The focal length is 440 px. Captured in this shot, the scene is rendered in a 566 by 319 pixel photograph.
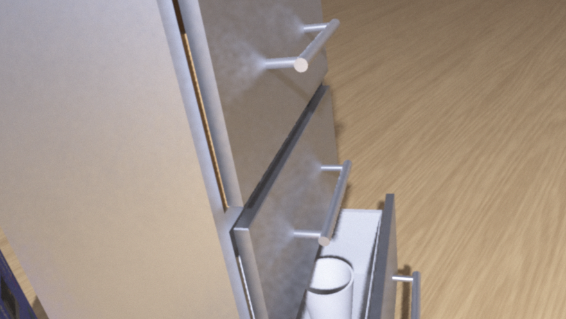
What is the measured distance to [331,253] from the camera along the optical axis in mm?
692

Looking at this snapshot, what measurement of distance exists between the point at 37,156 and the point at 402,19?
98.81 inches

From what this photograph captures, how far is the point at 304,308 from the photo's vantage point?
0.647 meters

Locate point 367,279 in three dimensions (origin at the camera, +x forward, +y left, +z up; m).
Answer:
(0.681, -0.130, -0.186)

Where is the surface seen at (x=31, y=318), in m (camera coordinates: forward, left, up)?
(0.615, 0.351, -0.221)

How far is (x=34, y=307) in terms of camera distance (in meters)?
0.767

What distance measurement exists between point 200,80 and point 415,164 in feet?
2.730

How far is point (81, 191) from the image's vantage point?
304 millimetres

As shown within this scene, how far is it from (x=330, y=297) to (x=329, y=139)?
198mm

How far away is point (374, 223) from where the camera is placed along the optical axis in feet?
2.112

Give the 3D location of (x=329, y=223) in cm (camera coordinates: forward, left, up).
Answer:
(41.6, -4.4, -6.0)

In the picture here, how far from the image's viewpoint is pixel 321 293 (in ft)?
2.005

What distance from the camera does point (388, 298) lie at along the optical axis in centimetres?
51.0

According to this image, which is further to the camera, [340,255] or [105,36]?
[340,255]

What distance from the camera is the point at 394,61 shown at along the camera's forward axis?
70.39 inches

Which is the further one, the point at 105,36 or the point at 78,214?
the point at 78,214

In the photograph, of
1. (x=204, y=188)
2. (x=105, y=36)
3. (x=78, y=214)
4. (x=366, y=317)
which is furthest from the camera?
(x=366, y=317)

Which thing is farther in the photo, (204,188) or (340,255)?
(340,255)

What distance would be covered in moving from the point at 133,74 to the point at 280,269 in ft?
0.682

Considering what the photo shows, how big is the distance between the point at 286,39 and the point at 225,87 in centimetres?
14.2

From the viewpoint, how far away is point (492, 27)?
205.2cm

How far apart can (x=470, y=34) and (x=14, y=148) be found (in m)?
2.062

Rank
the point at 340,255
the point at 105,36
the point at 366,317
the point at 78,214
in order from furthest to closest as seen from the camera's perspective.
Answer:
the point at 340,255 → the point at 366,317 → the point at 78,214 → the point at 105,36
